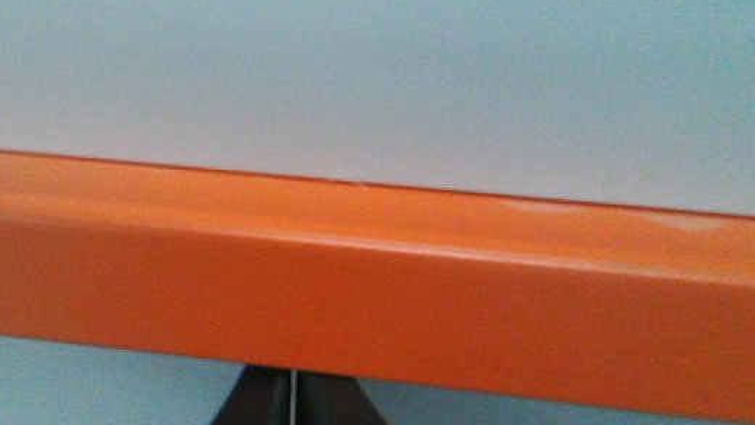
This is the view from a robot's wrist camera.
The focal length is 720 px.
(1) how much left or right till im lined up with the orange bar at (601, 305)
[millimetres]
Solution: Right: 41 millimeters.
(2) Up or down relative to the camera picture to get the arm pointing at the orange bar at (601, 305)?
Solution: Up.
